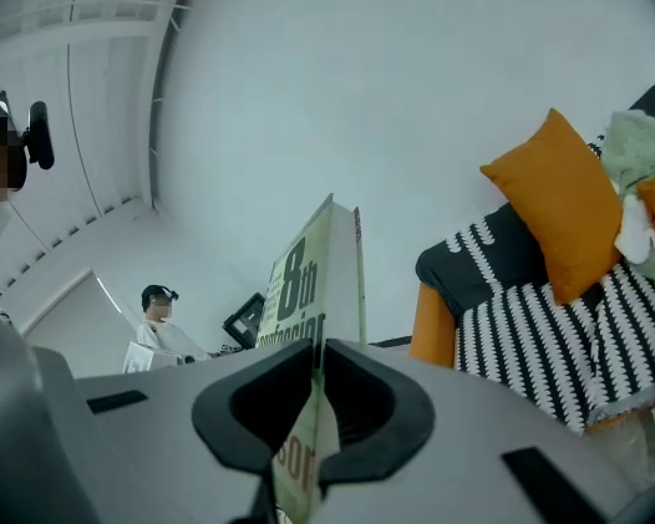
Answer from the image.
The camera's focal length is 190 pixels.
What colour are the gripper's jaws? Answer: Black
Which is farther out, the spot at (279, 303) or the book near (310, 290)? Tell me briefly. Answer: The spot at (279, 303) lies farther out.
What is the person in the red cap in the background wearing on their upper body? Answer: The person's cap is black, not red, and they are wearing a white top.
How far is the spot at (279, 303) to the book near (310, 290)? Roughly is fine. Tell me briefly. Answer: My estimate is 4 cm.
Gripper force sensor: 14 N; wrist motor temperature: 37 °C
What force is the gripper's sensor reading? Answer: 14 N
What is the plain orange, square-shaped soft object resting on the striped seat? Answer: A cushion
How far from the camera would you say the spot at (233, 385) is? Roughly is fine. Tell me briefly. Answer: Estimated at 6 cm.
